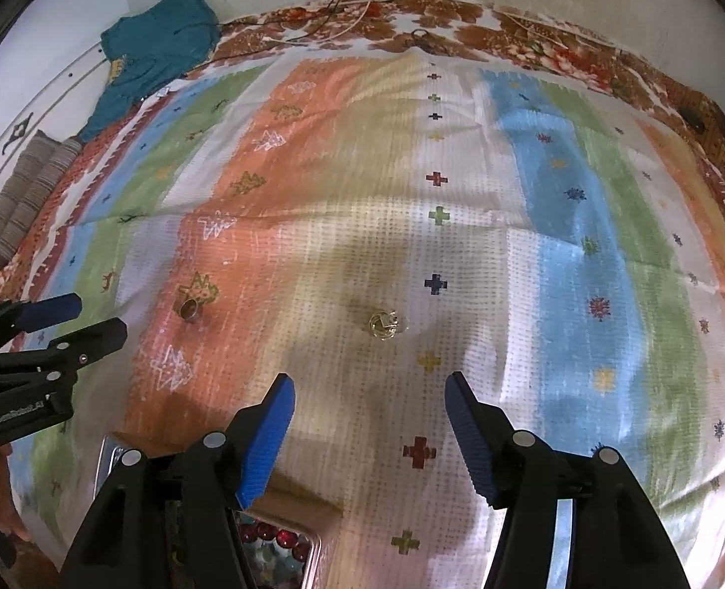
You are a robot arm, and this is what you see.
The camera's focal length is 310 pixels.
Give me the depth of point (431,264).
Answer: approx. 0.221 meters
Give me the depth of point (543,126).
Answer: approx. 0.302 meters
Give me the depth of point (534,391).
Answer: approx. 0.173 meters
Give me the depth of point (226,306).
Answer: approx. 0.224 meters
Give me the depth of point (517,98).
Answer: approx. 0.334 meters
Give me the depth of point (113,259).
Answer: approx. 0.254 meters
